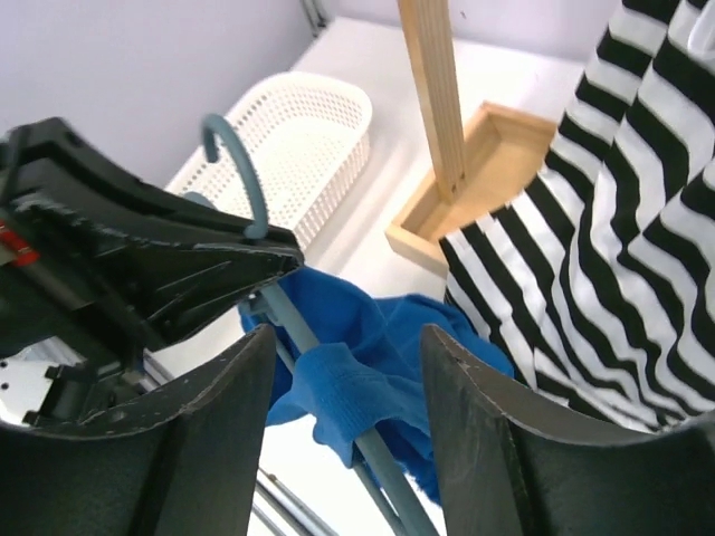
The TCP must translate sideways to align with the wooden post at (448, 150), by 111 millimeters to the right.
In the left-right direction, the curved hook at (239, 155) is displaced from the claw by 43 millimeters to the left.
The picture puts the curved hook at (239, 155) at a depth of 174 millimeters.
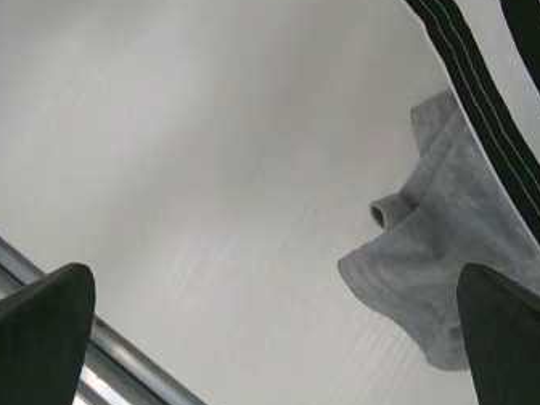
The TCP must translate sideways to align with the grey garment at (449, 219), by 79 millimeters to the right.
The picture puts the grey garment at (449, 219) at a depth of 299 millimeters.
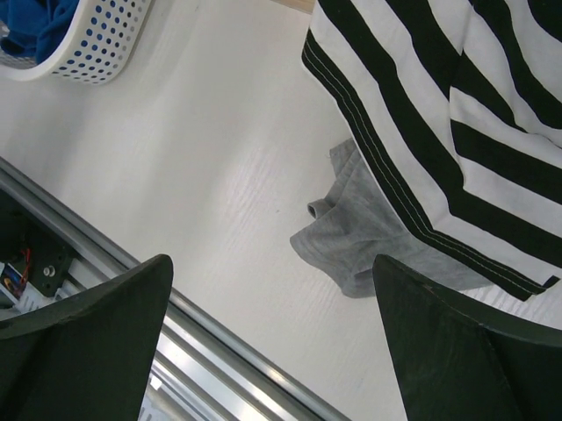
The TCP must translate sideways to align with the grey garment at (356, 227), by 64 millimeters to the right.
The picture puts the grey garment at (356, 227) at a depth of 277 millimeters.
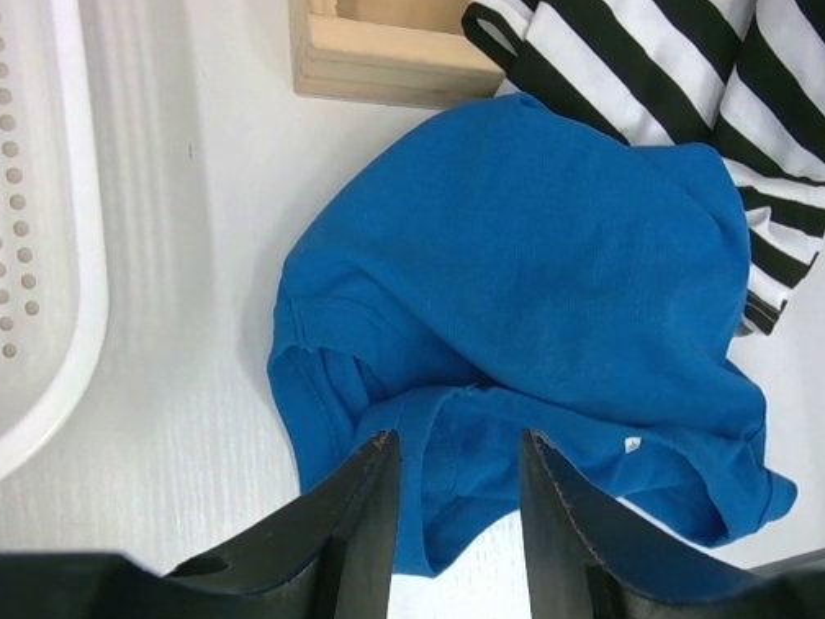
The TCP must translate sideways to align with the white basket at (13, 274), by 198 millimeters to the left.
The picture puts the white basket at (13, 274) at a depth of 281 millimeters.
